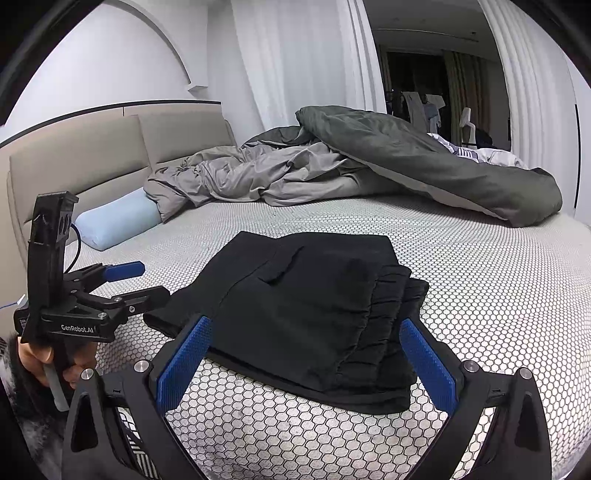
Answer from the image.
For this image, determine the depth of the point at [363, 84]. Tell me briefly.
Close to 53.6 inches.
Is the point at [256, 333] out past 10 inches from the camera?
No.
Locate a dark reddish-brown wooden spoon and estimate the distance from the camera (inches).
No dark reddish-brown wooden spoon in view, so I can't say.
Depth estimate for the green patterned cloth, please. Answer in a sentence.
I don't see the green patterned cloth anywhere in the frame.
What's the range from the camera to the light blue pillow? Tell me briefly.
Roughly 26.1 inches from the viewpoint.
